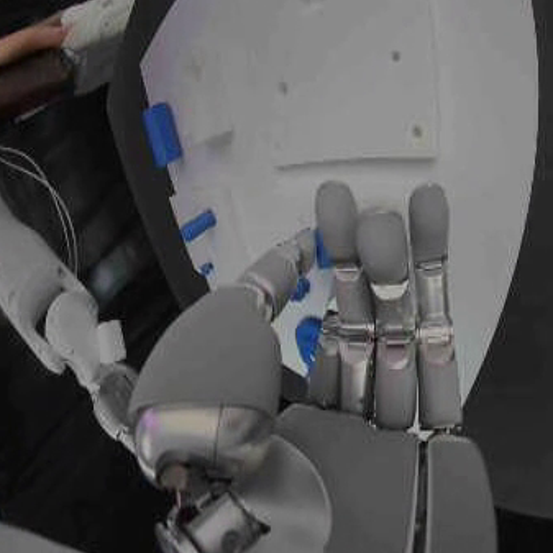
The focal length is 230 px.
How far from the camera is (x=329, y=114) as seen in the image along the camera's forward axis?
107 mm

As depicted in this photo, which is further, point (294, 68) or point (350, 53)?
point (294, 68)

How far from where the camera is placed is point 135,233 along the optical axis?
0.985 m

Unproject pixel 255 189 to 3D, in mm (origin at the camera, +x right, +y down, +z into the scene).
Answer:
(-19, -59, 185)

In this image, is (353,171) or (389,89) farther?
(353,171)

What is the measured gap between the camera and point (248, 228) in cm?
21.7

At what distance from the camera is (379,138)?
95mm

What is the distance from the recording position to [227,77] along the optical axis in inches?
5.76

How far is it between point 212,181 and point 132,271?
1.125m

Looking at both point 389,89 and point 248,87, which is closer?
point 389,89

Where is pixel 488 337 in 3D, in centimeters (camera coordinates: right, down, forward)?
(13.6, 3.2, 10.1)

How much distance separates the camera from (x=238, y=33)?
0.395 ft

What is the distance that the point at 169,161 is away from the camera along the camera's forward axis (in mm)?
234

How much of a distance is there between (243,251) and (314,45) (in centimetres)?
17.1

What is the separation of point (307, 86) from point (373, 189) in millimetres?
61

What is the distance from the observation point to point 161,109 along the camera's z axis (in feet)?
0.676

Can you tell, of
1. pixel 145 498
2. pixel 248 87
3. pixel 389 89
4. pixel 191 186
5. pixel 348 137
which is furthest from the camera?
pixel 145 498

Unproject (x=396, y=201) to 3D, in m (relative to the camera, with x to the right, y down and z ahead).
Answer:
(0.066, -0.034, 0.110)

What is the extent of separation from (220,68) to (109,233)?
43.58 inches

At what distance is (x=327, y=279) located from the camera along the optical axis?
17.8 centimetres

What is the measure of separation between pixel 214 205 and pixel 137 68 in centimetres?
25.8

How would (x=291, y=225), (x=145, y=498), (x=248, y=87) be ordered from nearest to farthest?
(x=248, y=87) < (x=291, y=225) < (x=145, y=498)

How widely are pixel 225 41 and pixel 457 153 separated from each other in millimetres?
165
